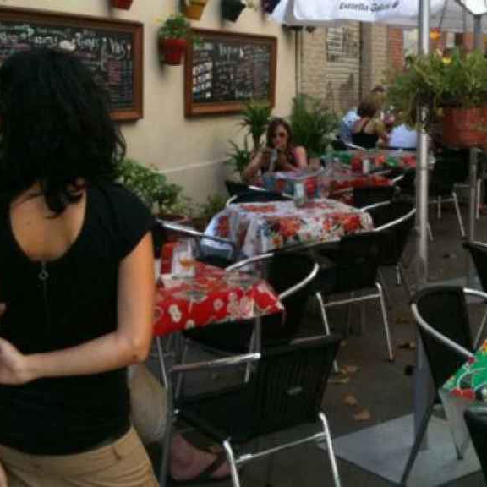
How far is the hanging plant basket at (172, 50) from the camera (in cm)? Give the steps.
Edge pixels: (158, 48), (187, 48)
Physical size ≈ 27.2 cm
Size in the image = 187 − 158 = 29 px
Focal length ≈ 1010 px
Distance = focal length × physical size / size in the image = 1010 × 27.2 / 29 = 947.3 cm
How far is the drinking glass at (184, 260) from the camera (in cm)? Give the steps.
Edge pixels: (183, 238), (182, 278)
Physical size ≈ 18.7 cm
Size in the image = √((183 − 182)² + (278 − 238)²) = 40 px
Distance = focal length × physical size / size in the image = 1010 × 18.7 / 40 = 472.2 cm
